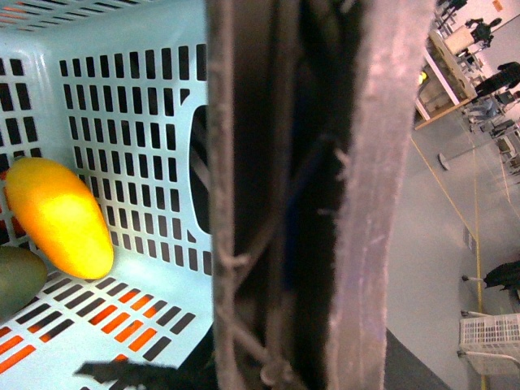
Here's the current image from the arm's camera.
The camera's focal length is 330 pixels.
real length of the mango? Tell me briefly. Around 122 mm, longest side.
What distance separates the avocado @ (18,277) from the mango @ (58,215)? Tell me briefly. approx 56 mm
